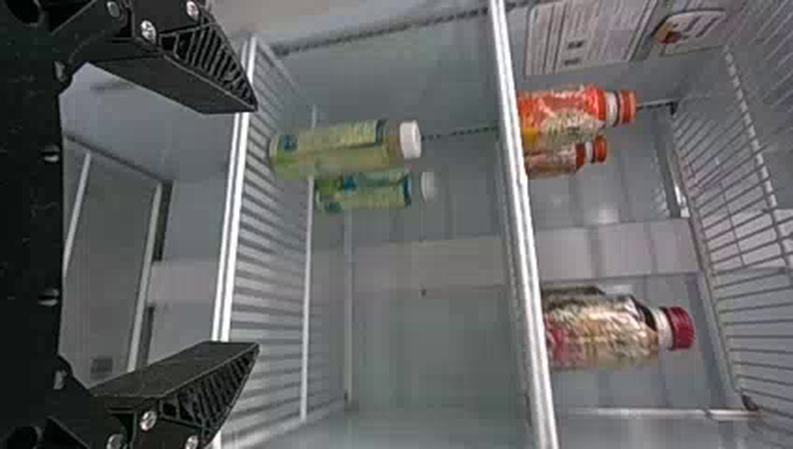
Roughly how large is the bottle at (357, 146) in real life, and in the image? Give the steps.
Actual size ≈ 17.8 cm
Opposite edges: (269, 157), (420, 139)
Apparent size = √((420 - 269)² + (157 - 139)²) = 152 px
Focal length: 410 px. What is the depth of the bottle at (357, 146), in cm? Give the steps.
Distance = focal length × actual size / apparent size = 410 × 17.8 / 152 = 48.0 cm
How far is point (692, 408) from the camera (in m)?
0.577
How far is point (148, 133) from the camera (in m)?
0.705
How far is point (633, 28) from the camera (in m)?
0.498
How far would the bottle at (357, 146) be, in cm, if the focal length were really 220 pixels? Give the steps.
Distance = focal length × actual size / apparent size = 220 × 17.8 / 152 = 25.8 cm
